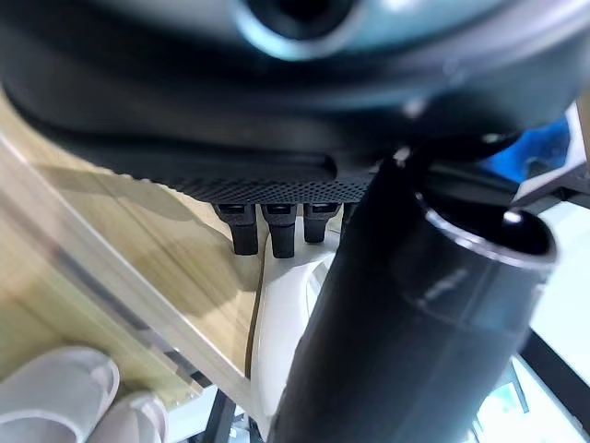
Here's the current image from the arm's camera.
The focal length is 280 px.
(1) What's the camera's distance to point (361, 231)?
Solution: 0.061 m
(2) How much distance separates the camera from point (189, 195)?
Solution: 0.083 m
(3) Let me know the depth of point (312, 238).
Solution: 0.163 m
(4) Does point (371, 363) sit beyond the 0.13 m mark from the camera? Answer yes or no.
Solution: No
(5) Point (360, 304) or point (360, 25): which one is nearer the camera?
Solution: Point (360, 25)
